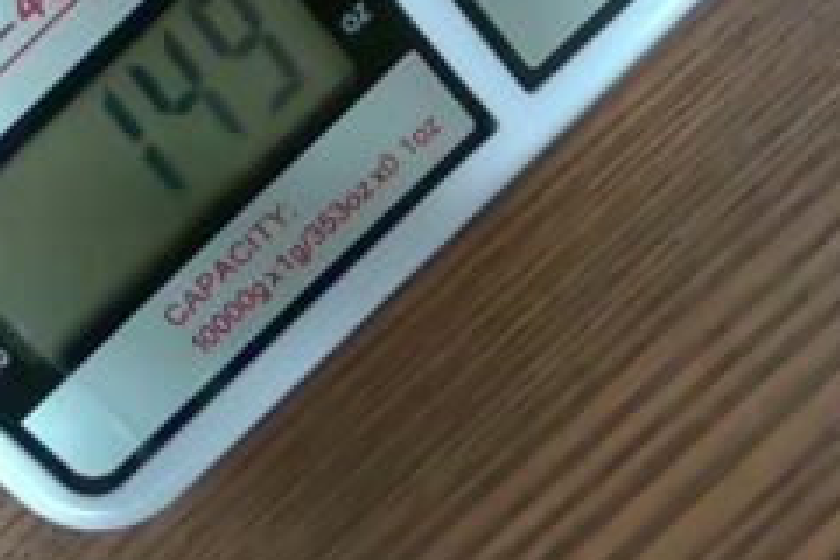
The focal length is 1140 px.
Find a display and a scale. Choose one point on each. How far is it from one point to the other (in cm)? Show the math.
Display: at (215, 85), depth ≈ 13.0 cm
Scale: at (85, 33), depth ≈ 12.5 cm
Difference across the image ≈ 1.4 cm
Depth difference = 13.0 − 12.5 = 0.5 cm
Total distance = √(difference across the image² + depth difference²) = √(1.4² + 0.5²) = 1.5 cm
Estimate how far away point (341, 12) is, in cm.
13.1
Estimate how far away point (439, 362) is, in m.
0.16
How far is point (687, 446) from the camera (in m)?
0.17
